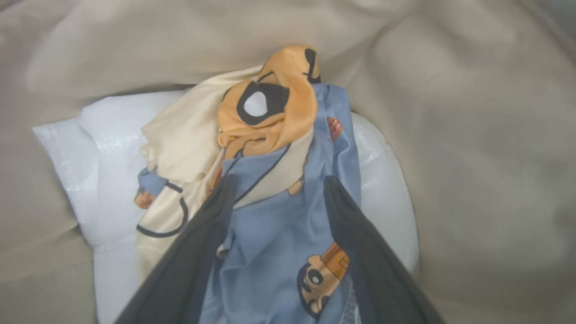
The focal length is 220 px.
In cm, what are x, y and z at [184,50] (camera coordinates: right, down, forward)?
(-5.2, -5.5, 11.2)

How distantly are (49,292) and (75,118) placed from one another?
131mm

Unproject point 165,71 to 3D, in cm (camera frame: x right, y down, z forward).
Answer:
(-6.7, -4.8, 12.2)

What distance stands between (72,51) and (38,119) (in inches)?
2.57

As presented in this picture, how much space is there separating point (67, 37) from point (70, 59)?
0.039 ft

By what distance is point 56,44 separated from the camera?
0.099 m

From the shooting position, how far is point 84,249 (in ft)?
0.588

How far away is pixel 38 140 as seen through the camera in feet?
0.466

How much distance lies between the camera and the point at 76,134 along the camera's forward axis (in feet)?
0.496

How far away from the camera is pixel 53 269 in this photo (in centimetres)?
16.0

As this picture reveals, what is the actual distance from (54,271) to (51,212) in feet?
0.149

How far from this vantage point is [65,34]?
97mm

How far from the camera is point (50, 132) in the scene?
14.5 cm

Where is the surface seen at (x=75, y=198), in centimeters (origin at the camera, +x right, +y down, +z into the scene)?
(-16.4, 3.2, 16.7)

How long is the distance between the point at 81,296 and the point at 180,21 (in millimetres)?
221

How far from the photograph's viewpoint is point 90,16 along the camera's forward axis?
95mm

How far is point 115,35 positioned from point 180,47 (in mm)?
28

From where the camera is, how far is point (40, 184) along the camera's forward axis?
0.157 m
